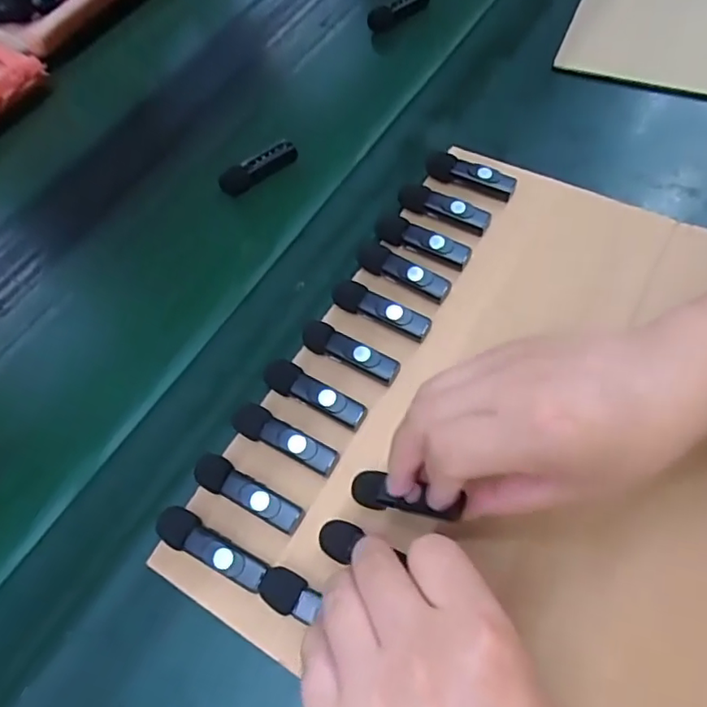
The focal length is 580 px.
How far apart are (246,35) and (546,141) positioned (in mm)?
362

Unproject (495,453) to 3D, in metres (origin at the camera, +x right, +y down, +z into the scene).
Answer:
(0.055, 0.039, 0.223)

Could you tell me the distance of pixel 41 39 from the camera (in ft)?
1.862

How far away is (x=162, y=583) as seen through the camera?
30.3 centimetres

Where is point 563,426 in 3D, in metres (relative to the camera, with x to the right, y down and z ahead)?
(0.079, 0.027, 0.218)

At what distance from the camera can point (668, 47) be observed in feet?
1.794

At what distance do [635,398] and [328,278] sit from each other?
21.3 cm

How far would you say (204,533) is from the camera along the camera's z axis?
0.298 metres

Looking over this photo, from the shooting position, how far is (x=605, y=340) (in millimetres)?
251

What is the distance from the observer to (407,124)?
448 millimetres

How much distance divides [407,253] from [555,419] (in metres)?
0.194

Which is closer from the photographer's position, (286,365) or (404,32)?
(286,365)

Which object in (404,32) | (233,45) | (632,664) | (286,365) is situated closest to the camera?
(632,664)

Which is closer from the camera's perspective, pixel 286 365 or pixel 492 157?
pixel 286 365

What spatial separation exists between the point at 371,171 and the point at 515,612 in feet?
1.007

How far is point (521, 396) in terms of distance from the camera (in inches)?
9.02

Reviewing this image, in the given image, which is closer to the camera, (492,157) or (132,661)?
(132,661)

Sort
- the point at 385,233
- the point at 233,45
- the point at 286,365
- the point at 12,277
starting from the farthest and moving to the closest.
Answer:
the point at 233,45
the point at 12,277
the point at 385,233
the point at 286,365

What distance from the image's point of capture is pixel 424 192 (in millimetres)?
396

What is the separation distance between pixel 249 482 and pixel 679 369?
0.691 ft

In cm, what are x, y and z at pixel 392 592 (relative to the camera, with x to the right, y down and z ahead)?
(1.5, 8.8, 21.3)

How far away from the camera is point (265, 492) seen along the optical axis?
30.5cm
